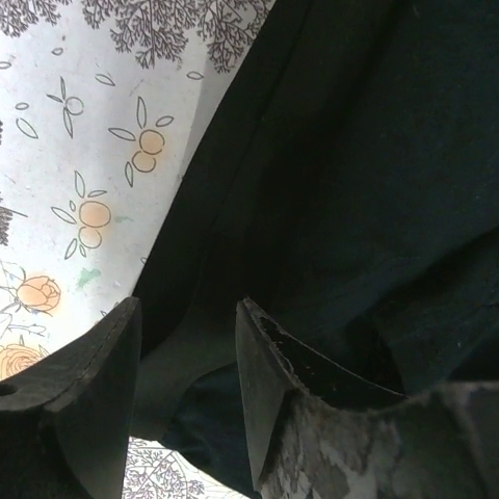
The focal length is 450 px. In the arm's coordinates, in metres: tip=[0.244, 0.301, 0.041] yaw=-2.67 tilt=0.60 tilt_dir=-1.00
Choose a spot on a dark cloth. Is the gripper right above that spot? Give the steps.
Dark cloth: at (420, 215)
Going straight down, the gripper lands at: (194, 272)
Gap right in the picture ≈ 0.081 m
Gap up in the picture ≈ 0.027 m
Picture right, in the arm's axes = (cos(yaw), sin(yaw)) = (cos(-2.67), sin(-2.67)) = (-0.891, -0.454)
Picture up, in the arm's axes = (-sin(yaw), cos(yaw)) = (0.454, -0.891)
Move = gap right × picture right + gap up × picture up = 0.081 × (-0.891, -0.454) + 0.027 × (0.454, -0.891) = (-0.060, -0.061) m
Target = tip + move = (0.244, 0.301) + (-0.060, -0.061) = (0.184, 0.240) m
Distance to move = √((-0.060)² + (-0.061)²) = 0.086 m
Lined up (within 0.02 m)? 0.086 ≥ 0.02, so no
